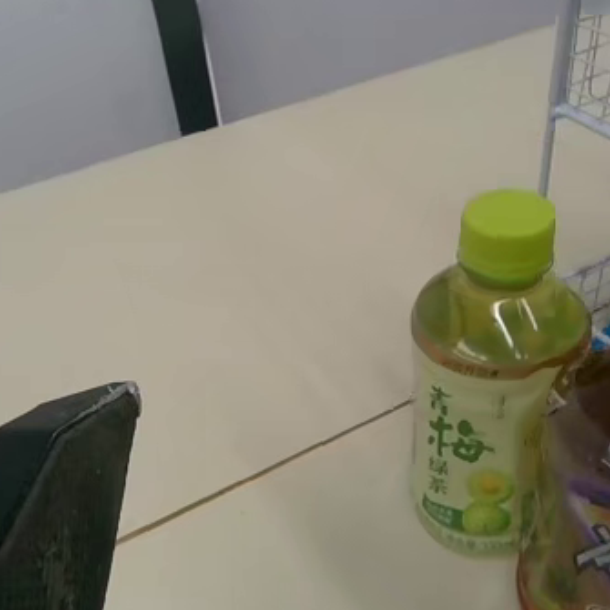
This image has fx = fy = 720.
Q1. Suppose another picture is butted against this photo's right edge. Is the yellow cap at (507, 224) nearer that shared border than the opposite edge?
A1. Yes

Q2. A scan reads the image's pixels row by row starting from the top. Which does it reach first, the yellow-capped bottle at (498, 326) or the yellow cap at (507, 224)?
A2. The yellow cap

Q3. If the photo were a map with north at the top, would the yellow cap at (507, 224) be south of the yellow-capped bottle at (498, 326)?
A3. No

